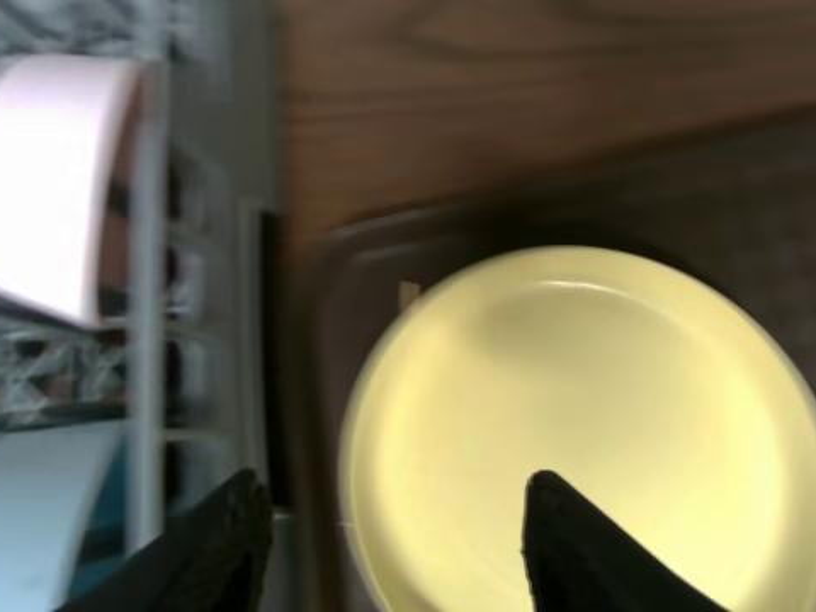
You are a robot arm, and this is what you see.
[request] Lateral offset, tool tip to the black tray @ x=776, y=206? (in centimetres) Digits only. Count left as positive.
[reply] -17.2
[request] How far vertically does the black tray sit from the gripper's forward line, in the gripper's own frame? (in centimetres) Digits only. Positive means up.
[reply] 0.6
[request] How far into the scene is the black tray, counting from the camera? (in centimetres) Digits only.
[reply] 24.2
